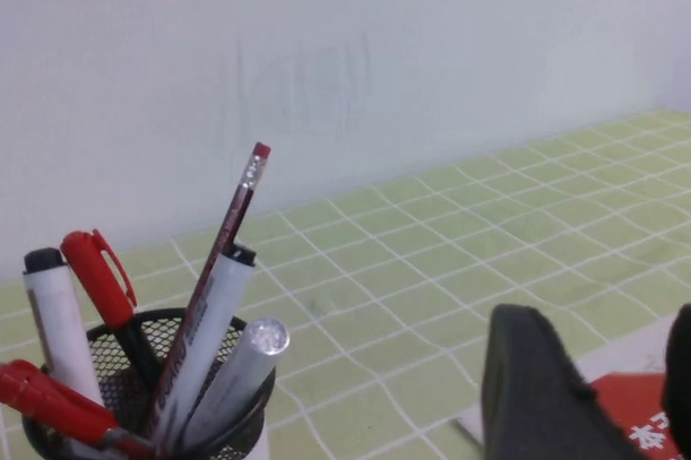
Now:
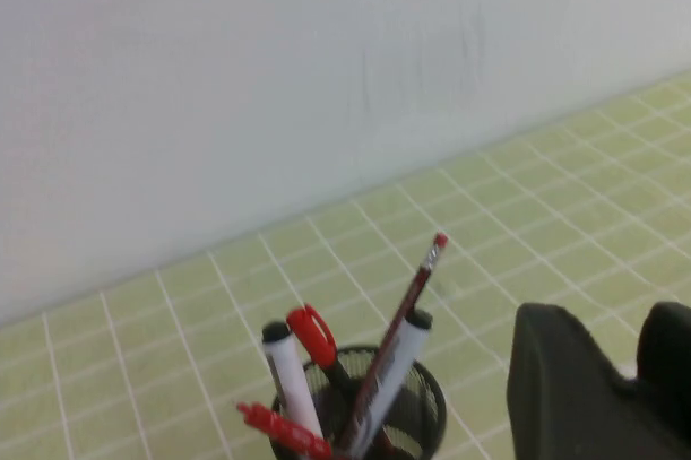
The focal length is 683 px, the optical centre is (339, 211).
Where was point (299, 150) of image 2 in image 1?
[162, 158]
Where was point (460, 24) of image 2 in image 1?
[347, 38]
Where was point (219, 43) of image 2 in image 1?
[67, 10]
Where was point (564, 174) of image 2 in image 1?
[457, 207]
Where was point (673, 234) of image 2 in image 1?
[571, 259]
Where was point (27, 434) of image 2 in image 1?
out of view
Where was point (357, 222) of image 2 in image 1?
hidden
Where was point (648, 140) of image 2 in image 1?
[543, 181]
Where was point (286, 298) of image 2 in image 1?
hidden
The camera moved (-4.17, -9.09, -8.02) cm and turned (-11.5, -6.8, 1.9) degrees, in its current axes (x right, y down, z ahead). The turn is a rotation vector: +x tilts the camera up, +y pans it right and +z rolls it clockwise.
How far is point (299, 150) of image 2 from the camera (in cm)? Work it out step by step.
Match in image 1: (162, 158)
Lens distortion: small
Corrected for the turn = (162, 158) rotated by (11.5, 6.8, -1.9) degrees = (238, 24)
Parallax in y = 24 - 150 = -126 px
Pixels from centre = 24 - 211 = -187 px
Depth = (focal length * move down - pixels from centre * move ahead) / parallax = (683 * (-9.09) - (-187) * (-8.02)) / (-126) = (-6208.47 - 1499.74) / (-126) = -7708.21 / (-126) = 61.2 cm
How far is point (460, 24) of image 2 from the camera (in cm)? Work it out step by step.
Match in image 1: (347, 38)
Lens distortion: small
Corrected for the turn = (347, 38) rotated by (11.5, 6.8, -1.9) degrees = (424, -122)
Parallax in y = -122 - 24 = -146 px
Pixels from centre = -122 - 211 = -333 px
Depth = (focal length * move down - pixels from centre * move ahead) / parallax = (683 * (-9.09) - (-333) * (-8.02)) / (-146) = (-6208.47 - 2670.66) / (-146) = -8879.13 / (-146) = 60.8 cm
